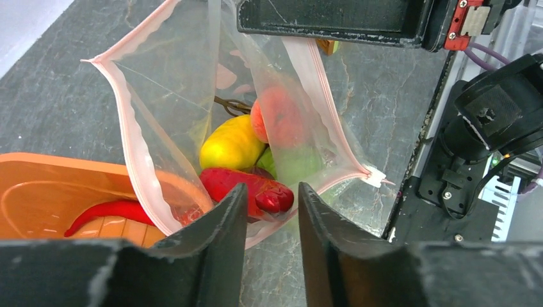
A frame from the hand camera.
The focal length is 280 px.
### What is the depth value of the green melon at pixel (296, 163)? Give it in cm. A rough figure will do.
19 centimeters

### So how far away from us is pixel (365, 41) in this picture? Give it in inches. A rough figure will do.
5 inches

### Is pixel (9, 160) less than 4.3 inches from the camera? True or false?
false

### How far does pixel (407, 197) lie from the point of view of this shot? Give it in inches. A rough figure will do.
14 inches

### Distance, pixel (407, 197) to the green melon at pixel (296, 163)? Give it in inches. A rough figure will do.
10 inches

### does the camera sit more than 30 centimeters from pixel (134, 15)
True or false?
true

